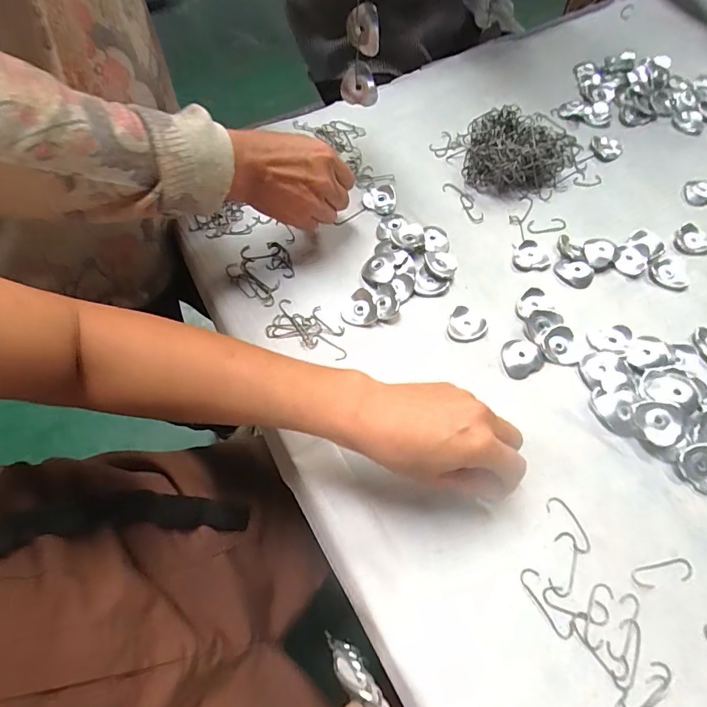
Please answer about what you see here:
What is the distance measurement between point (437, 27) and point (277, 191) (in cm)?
54.6

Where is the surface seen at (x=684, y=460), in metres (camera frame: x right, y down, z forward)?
(0.258, 0.083, 0.356)

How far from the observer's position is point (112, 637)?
1.016 ft

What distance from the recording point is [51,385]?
28.6 centimetres

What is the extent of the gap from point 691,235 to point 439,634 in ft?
1.466

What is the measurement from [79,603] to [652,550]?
398 mm

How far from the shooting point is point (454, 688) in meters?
0.290

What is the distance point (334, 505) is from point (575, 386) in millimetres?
227

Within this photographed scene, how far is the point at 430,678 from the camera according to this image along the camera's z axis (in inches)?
11.58

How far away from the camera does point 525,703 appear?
28.8 cm

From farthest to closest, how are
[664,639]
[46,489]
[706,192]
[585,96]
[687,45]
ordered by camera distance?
1. [687,45]
2. [585,96]
3. [706,192]
4. [46,489]
5. [664,639]

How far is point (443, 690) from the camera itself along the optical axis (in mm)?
290

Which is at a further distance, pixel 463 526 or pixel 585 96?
pixel 585 96

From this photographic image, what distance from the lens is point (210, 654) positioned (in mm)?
372

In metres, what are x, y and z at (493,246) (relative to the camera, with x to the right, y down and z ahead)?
(0.144, -0.110, 0.469)

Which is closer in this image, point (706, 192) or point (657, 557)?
point (657, 557)

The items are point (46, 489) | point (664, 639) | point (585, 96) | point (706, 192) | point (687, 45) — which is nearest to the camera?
point (664, 639)

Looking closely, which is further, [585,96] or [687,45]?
[687,45]

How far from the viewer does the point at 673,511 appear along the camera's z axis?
1.116 ft

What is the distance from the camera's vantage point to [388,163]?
529mm

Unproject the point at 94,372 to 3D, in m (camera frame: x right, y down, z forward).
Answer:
(-0.168, 0.012, 0.296)

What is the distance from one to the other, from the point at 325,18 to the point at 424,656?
77.1 cm

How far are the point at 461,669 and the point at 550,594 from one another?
80mm
